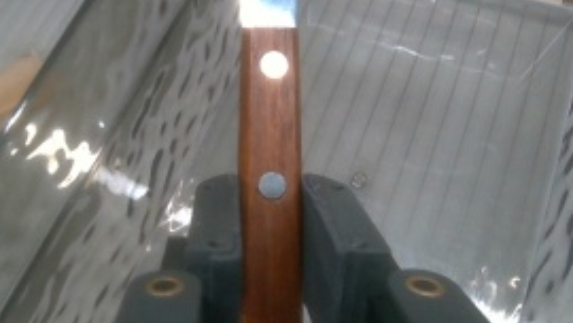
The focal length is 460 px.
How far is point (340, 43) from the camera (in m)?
0.233
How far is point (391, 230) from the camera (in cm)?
19.7
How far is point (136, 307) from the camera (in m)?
0.063
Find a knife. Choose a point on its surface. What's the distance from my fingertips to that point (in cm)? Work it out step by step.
Where the fingertips would meet: pixel (265, 207), depth ≈ 11.2 cm
Knife: pixel (268, 202), depth ≈ 9.0 cm
Ahead = object depth − fingertip depth = 9.0 − 11.2 = -2.2 cm
Right of the fingertips ≈ -0.1 cm
Down from the fingertips ≈ -0.2 cm
Total distance = √(ahead² + right² + down²) = √((-2.2)² + (-0.1)² + (-0.2)²) = 2.2 cm
